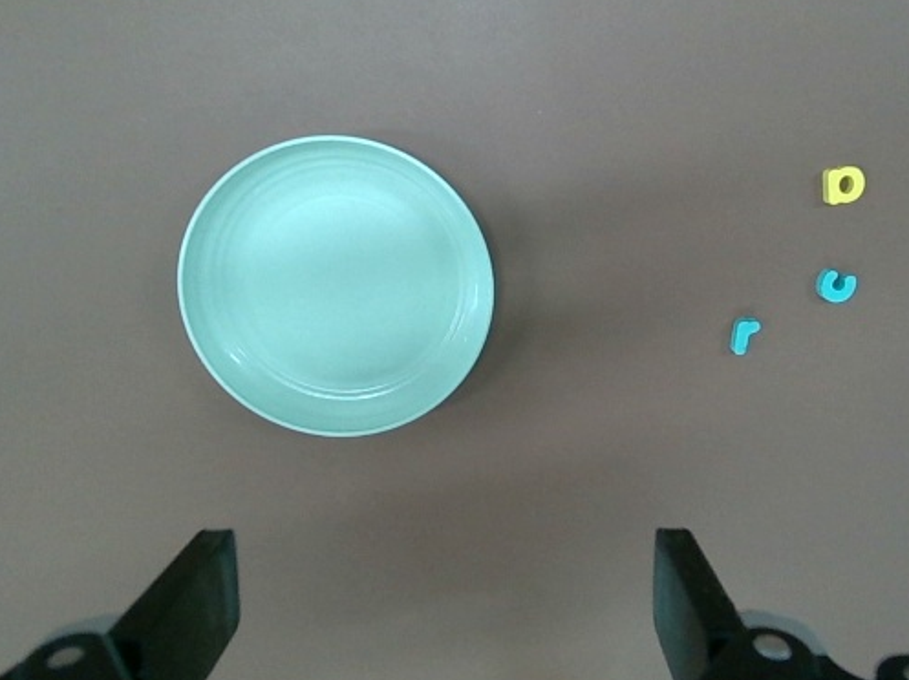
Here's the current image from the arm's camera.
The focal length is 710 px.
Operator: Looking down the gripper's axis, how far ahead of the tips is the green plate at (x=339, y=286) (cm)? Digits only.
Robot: 30.6
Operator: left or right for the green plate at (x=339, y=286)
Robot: left
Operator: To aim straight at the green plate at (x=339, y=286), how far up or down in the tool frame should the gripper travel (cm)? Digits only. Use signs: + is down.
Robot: -2.9
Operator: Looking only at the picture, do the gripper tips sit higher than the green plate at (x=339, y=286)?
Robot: no
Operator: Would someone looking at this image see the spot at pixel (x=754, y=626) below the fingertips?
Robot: yes
